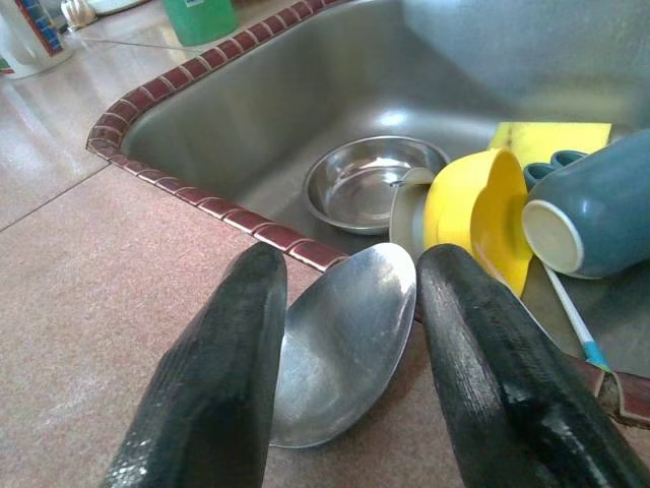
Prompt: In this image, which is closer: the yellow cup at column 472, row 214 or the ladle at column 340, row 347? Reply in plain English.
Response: Pretty sure it's the ladle.

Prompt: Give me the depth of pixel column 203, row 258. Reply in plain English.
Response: About 15.4 centimetres from the camera.

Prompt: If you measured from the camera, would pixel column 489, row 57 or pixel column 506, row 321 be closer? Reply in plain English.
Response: Going with pixel column 506, row 321.

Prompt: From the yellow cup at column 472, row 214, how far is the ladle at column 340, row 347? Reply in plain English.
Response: About 14.6 centimetres.

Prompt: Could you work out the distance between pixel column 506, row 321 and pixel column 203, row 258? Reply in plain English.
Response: Roughly 11.5 centimetres in a straight line.

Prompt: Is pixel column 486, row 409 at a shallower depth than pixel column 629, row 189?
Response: yes

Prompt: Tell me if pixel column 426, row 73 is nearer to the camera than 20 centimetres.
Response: no

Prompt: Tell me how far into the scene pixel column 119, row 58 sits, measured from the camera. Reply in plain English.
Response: I'd estimate 41.0 centimetres.

